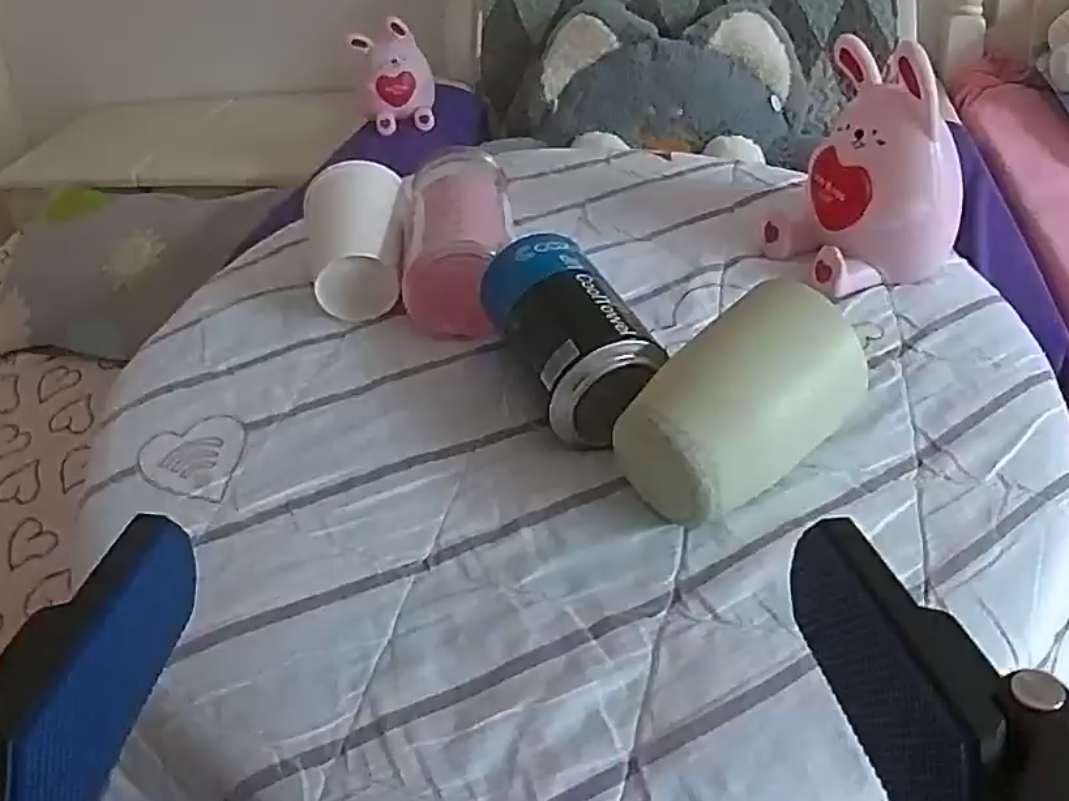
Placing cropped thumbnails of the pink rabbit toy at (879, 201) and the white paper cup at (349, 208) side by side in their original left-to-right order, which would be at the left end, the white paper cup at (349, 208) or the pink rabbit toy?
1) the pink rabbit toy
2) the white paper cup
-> 2
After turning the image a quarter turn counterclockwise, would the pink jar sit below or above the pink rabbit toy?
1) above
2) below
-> 2
